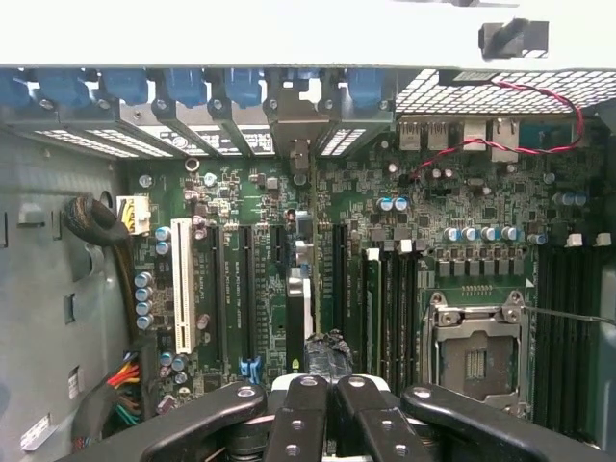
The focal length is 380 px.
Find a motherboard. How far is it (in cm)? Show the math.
Position in the image: (416, 264)
Edge pixels: (135, 267), (583, 270)
Size in the image = sqrt((583 - 135)**2 + (270 - 267)**2) = 448 px
Actual size ~ 30.5 cm
Depth = focal length * actual size / size in the image = 380 * 30.5 / 448 = 25.9 cm
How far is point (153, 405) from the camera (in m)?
0.241
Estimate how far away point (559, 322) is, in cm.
26.3
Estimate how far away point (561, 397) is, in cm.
26.8
